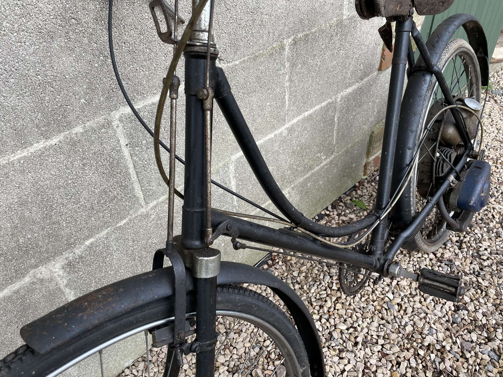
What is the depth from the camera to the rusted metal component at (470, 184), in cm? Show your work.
Edge pixels: (474, 159), (474, 212)
Actual span across the line of sight ≈ 16.0 cm
Apparent span = 212 - 159 = 53 px
Focal length ≈ 380 px
Distance = focal length × actual span / apparent span = 380 × 16.0 / 53 = 114.7 cm
